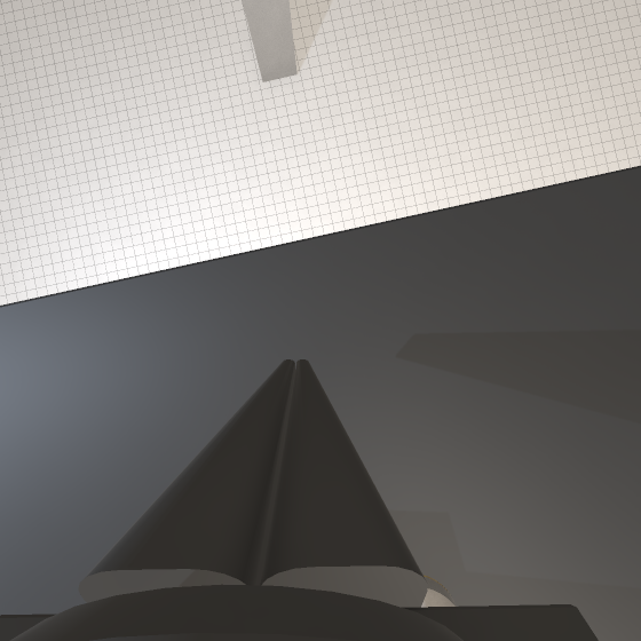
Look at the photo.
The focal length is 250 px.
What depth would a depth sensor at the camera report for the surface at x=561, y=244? 0.147 m.
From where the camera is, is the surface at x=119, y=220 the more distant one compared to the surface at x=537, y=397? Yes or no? Yes.
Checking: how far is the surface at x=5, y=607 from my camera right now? 0.150 m.
